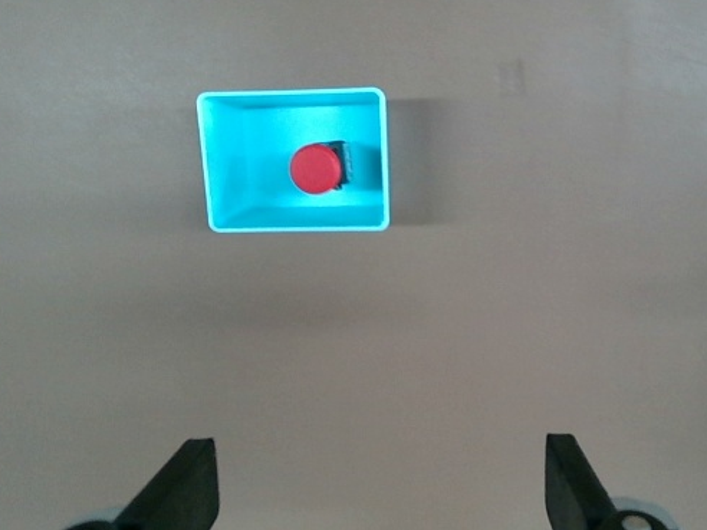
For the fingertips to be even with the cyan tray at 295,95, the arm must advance 0.272 metres.
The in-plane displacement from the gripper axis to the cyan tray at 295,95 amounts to 0.085 metres to the left and 0.148 metres up.
